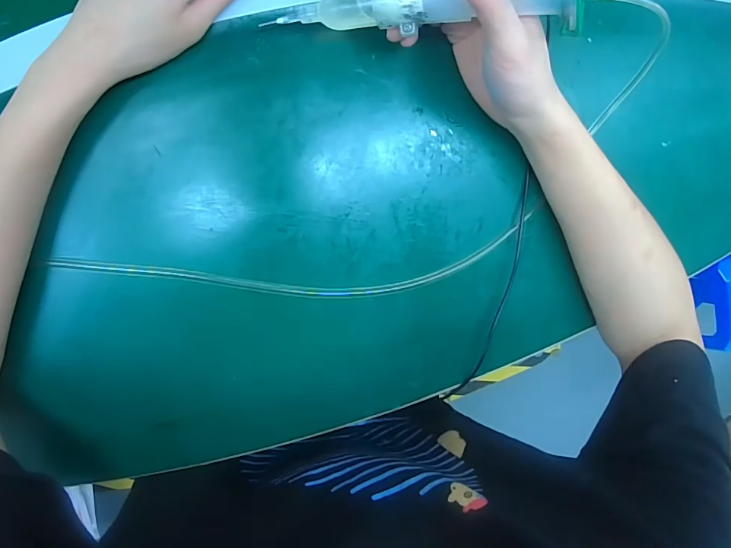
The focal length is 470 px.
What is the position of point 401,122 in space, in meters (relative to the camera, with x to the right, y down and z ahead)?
(0.025, -0.103, 0.308)

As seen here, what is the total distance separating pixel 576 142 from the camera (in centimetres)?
28.0

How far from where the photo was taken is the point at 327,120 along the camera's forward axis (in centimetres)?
29.5

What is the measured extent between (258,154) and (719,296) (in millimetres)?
1158

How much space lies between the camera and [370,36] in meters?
0.289

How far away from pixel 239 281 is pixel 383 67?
0.174m

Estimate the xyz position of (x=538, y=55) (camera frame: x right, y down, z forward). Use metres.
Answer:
(0.102, -0.126, 0.238)

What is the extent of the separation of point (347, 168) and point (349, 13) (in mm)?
103

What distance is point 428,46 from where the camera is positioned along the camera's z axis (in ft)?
0.977

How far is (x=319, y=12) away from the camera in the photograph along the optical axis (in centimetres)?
24.3

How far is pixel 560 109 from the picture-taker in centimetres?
27.0

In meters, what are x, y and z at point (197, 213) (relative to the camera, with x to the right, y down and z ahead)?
(-0.108, -0.038, 0.286)

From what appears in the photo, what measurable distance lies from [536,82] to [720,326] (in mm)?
1105

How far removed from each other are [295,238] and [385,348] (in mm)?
105

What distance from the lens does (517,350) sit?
14.43 inches

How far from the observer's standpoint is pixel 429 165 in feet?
1.045

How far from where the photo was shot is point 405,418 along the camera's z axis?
0.412m
